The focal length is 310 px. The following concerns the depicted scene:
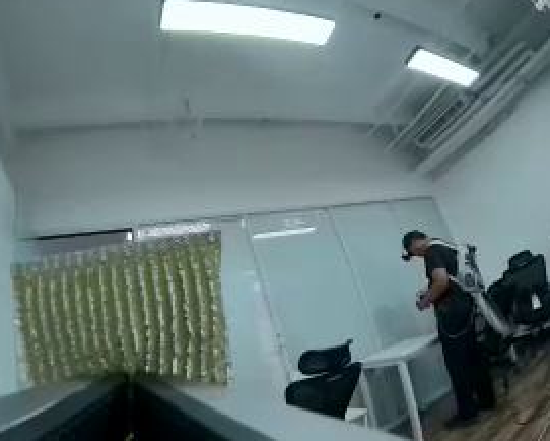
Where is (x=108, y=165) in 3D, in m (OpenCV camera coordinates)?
(-1.607, -0.573, 2.700)

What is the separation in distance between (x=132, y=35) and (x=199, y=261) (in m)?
2.663

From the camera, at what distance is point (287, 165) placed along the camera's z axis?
12.321ft

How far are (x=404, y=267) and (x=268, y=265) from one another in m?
1.823

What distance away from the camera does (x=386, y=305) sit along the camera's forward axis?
3.479 m

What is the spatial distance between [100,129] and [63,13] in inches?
55.91

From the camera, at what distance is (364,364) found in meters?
2.852

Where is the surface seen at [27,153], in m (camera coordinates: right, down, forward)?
(-2.392, -0.723, 2.318)

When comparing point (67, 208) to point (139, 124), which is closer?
point (67, 208)

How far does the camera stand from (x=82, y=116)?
2353 mm

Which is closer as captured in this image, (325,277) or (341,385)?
(341,385)

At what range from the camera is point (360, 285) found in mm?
3434

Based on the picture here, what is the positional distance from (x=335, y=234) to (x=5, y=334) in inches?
128.38

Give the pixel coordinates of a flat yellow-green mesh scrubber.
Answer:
[120,311]

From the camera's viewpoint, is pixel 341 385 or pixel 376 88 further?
pixel 376 88

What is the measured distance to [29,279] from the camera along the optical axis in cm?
9.1

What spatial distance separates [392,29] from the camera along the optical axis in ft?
10.054

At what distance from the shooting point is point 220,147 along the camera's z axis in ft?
11.286
